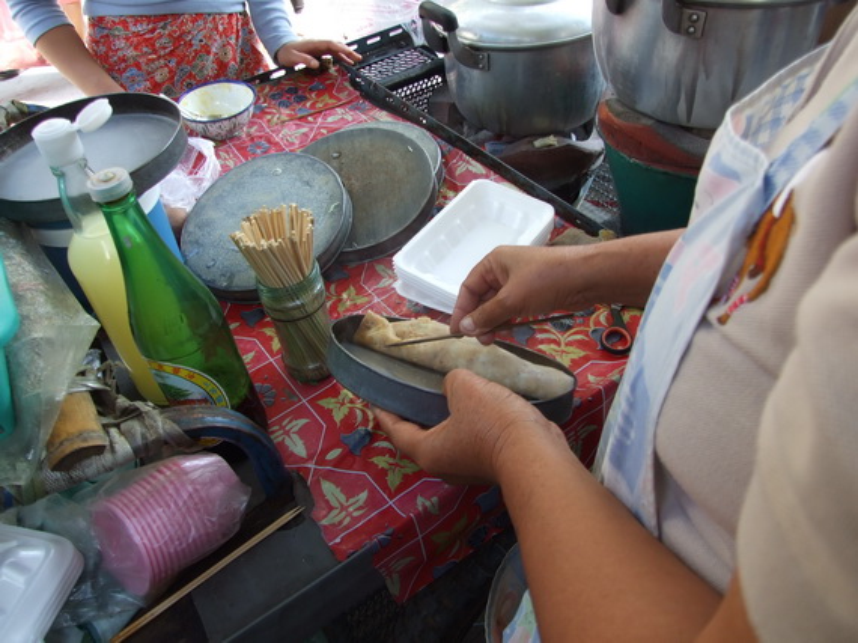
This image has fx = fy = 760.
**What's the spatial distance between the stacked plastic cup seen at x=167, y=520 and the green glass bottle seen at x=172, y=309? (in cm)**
16.8 cm

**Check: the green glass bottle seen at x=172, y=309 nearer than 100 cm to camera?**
yes

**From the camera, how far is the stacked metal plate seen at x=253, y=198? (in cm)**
89.4 cm

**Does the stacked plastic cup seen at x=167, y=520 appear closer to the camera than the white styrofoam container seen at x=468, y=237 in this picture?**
yes

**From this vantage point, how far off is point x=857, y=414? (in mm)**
298 mm

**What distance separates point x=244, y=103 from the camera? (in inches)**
45.9 in

